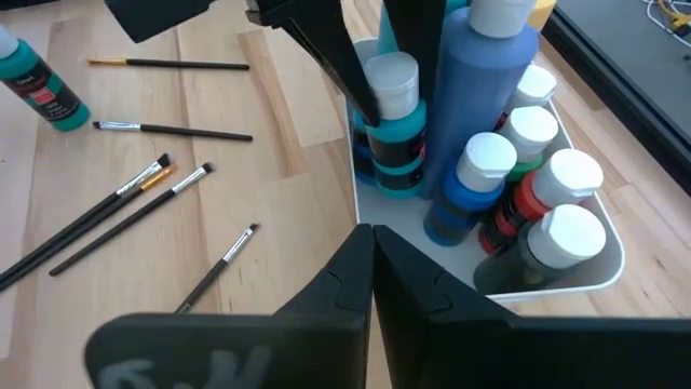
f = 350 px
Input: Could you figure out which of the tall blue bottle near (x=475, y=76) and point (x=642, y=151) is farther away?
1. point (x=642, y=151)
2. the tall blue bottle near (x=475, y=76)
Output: 1.
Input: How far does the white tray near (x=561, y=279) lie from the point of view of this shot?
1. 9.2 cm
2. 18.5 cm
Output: 2.
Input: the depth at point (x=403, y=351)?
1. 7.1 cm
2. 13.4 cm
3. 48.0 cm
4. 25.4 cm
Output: 1.
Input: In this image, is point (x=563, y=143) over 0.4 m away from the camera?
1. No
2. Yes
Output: 1.
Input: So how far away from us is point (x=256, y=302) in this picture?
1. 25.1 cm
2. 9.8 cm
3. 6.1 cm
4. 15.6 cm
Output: 1.
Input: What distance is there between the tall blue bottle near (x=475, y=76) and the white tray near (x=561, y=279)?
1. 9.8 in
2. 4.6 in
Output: 2.
